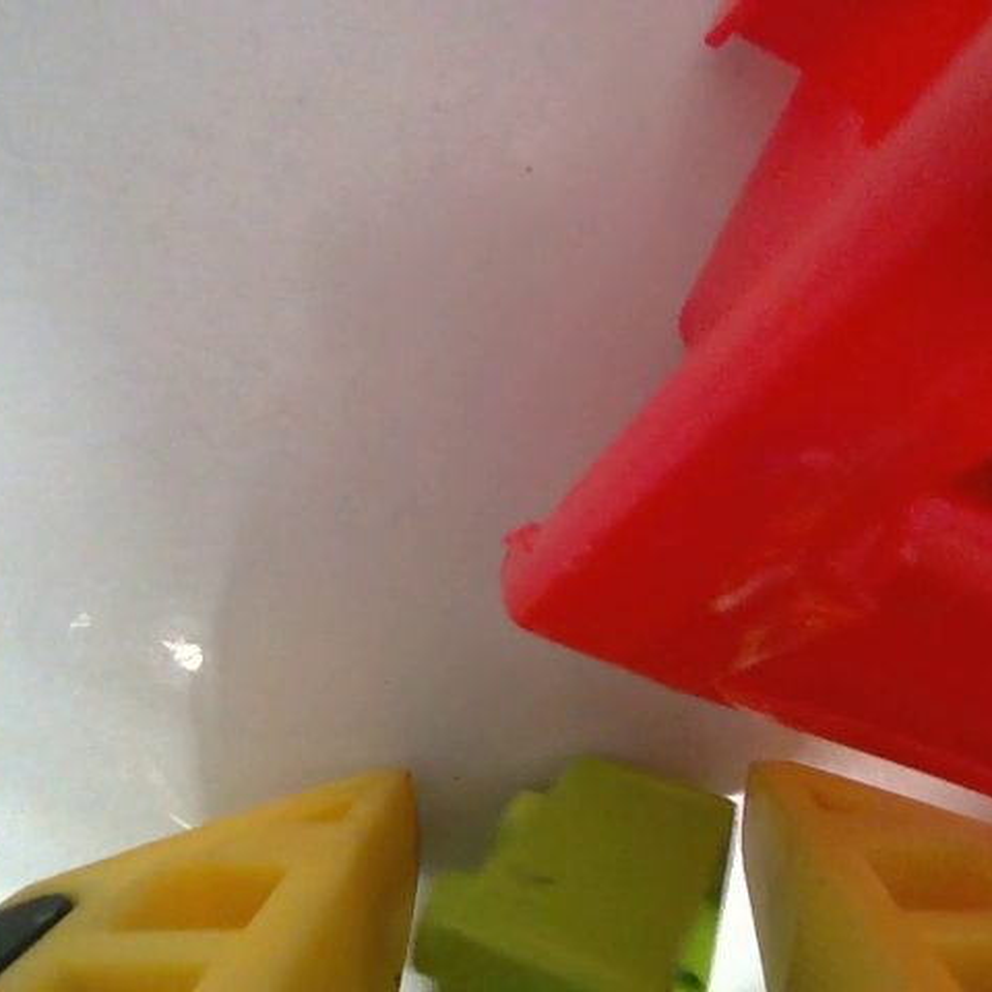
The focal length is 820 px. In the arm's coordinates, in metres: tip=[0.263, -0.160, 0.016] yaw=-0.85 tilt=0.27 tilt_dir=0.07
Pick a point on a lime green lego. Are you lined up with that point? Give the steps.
Lime green lego: pixel (585, 877)
Where the gripper would land: (580, 797)
Offset right in the image ≈ -0.002 m
Offset up in the image ≈ 0.003 m
Image right, in the arm's axes = (cos(yaw), sin(yaw)) = (cos(-0.85), sin(-0.85)) = (0.660, -0.751)
Image up, in the arm's axes = (-sin(yaw), cos(yaw)) = (0.751, 0.660)
Move = offset right × image right + offset up × image up = -0.002 × (0.660, -0.751) + 0.003 × (0.751, 0.660) = (0.001, 0.003) m
Target = tip + move = (0.263, -0.160) + (0.001, 0.003) = (0.264, -0.157) m
Length of the move = √(0.001² + 0.003²) = 0.003 m
Lined up (within 0.02 m)? 0.003 < 0.02, so yes
